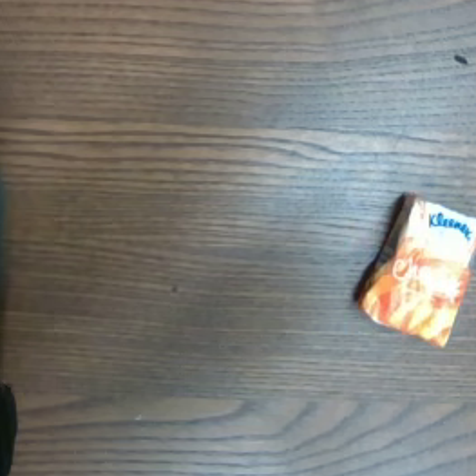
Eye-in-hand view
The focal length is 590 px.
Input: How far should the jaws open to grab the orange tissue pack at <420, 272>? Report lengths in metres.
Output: I'd estimate 0.051m.
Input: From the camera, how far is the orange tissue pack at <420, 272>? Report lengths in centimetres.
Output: It's about 32.5cm away.
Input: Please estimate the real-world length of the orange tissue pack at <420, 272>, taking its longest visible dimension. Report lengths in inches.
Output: Roughly 2.9in at its longest.
